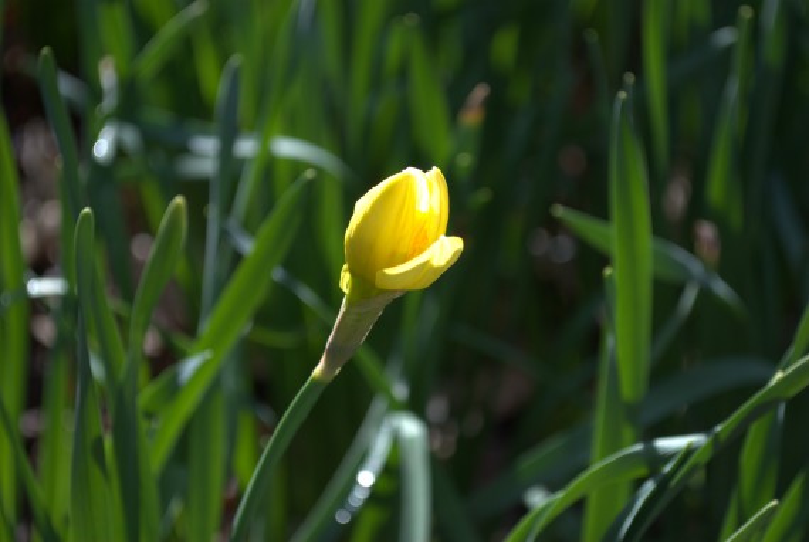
how long is the thing, the yellow petal near (x=396, y=222)
In mm, please. A rough figure will do. Spell it out. -> thirty-seven millimetres
Is the long slender leaf near (x=232, y=317) nearer to the camera than the yellow petal near (x=396, y=222), or the other way round? -> the yellow petal
For a two-finger grasp, how wide is the long slender leaf near (x=232, y=317)? In mm, please. A rough figure will do. Spell it out. -> thirteen millimetres
depth from camera for the flower petal near (x=422, y=266)
In mm, please. A rough figure will do. Spell it out. -> five hundred twelve millimetres
